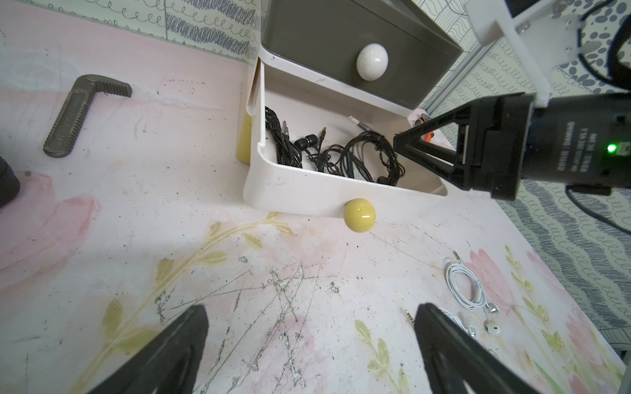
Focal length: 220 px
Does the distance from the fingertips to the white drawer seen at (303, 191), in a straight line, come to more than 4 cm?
Yes.

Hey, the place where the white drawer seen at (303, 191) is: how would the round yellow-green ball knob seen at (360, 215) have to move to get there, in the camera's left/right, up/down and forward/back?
Left: 4.8 cm / up: 2.0 cm / back: 1.2 cm.

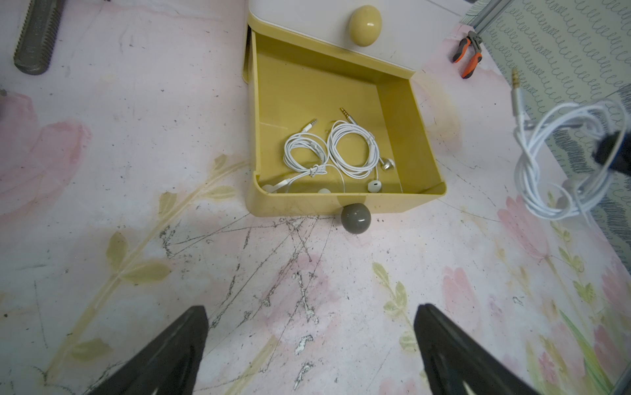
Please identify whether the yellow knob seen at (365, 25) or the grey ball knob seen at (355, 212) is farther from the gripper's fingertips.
The yellow knob.

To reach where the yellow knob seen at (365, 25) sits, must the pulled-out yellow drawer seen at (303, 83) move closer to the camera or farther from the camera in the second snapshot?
Closer.

